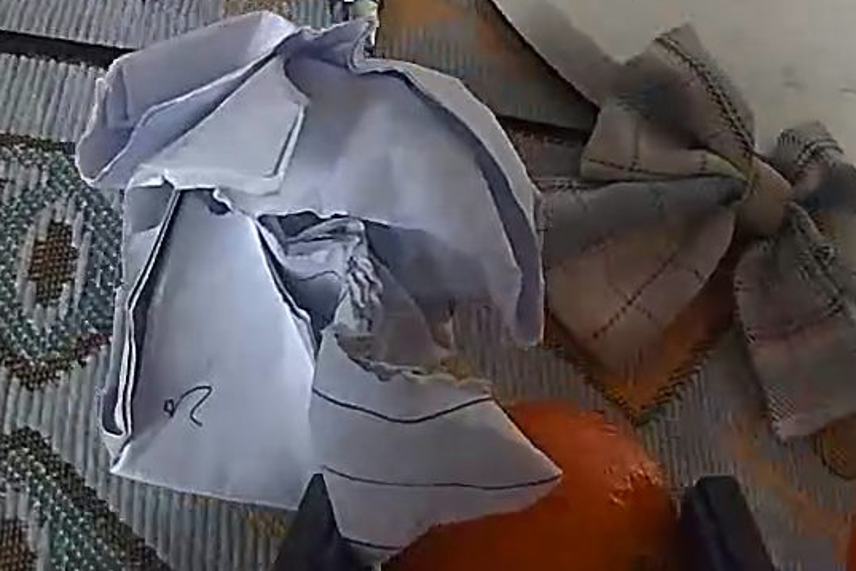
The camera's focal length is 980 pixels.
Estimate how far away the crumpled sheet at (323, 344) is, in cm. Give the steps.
Real span ≈ 5.3 cm
Endpoints: (294, 26), (340, 531)
Span in the image = √((340 - 294)² + (531 - 26)²) = 507 px
Distance from the camera = focal length · real span / span in the image = 980 · 5.3 / 507 = 10.2 cm
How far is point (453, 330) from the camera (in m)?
0.107
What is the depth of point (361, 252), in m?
0.096
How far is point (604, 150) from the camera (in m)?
0.179
